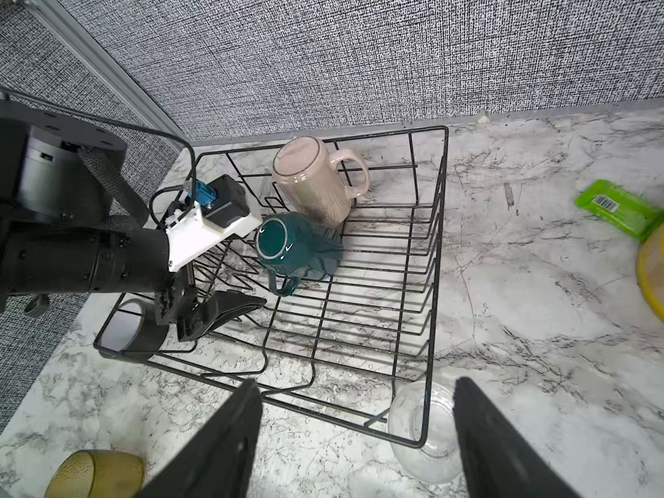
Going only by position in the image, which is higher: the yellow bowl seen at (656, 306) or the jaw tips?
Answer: The yellow bowl seen at (656, 306).
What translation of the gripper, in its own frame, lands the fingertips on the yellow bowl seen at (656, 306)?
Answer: 316 mm right, then 110 mm down, then 178 mm forward.
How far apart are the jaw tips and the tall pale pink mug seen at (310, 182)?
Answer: 327 mm.
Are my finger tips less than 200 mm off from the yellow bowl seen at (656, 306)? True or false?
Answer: False.
